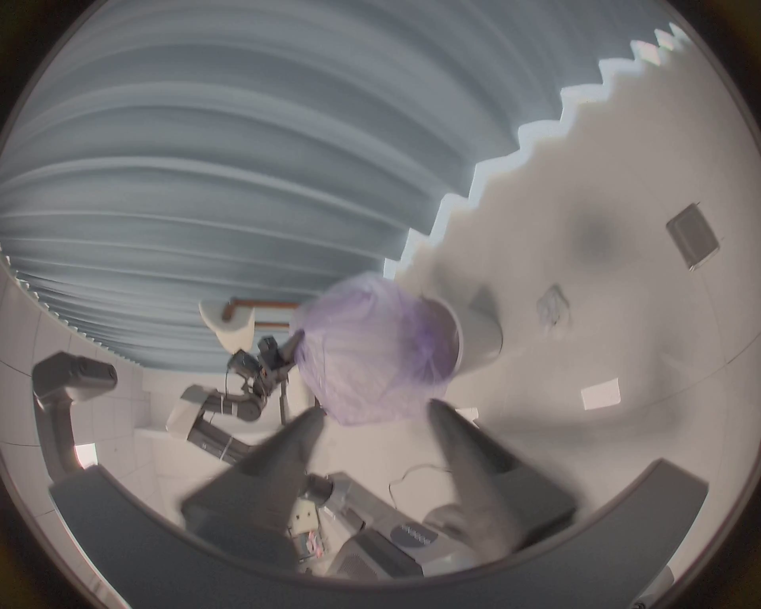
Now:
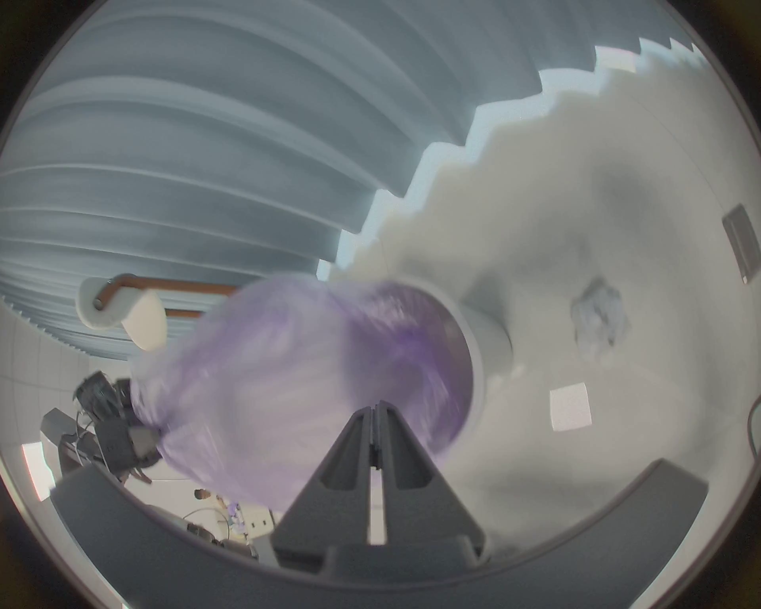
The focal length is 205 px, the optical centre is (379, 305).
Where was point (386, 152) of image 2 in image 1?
[413, 207]
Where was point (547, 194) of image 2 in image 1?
[521, 229]
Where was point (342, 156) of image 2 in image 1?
[385, 216]
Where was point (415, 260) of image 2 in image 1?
[439, 280]
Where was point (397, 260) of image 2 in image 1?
[427, 280]
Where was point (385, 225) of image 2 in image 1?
[416, 254]
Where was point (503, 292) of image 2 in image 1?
[495, 298]
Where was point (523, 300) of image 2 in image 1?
[507, 302]
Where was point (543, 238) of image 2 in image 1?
[518, 260]
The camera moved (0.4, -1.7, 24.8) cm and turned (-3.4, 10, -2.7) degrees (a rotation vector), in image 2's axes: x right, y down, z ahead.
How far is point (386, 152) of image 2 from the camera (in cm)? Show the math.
Same point in image 1: (413, 207)
Lens distortion: too large to triangulate
Estimated depth ≈ 41.9 cm
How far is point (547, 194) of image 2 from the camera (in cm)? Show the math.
Same point in image 1: (521, 229)
Lens distortion: too large to triangulate
Estimated depth ≈ 29.0 cm
